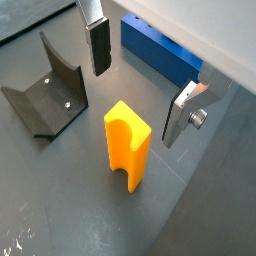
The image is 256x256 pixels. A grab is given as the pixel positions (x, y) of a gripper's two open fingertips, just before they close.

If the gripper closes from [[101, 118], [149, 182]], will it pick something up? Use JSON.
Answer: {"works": true}

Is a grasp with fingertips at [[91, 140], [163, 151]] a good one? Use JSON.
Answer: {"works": true}

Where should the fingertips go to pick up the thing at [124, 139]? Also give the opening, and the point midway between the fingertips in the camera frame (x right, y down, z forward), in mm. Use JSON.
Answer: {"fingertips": [[100, 119], [157, 171]], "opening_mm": 89, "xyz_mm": [2, 14, 195]}

